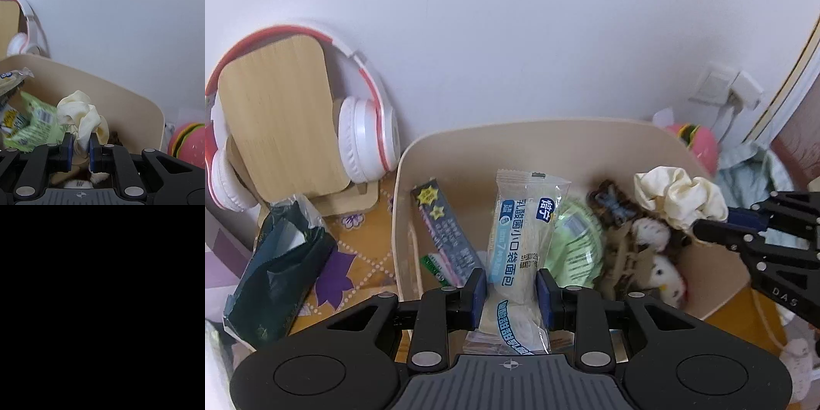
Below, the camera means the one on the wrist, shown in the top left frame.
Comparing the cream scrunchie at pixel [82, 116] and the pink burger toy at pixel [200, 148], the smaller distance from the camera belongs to the cream scrunchie.
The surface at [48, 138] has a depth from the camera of 24.5 centimeters.
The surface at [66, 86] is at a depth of 32.7 centimeters.
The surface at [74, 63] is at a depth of 42.5 centimeters.
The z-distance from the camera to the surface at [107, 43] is 36.5 centimeters.
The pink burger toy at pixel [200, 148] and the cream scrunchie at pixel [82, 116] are 19.7 centimeters apart.
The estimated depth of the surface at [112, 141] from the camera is 29.8 centimeters.
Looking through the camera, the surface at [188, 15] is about 27.1 centimeters away.
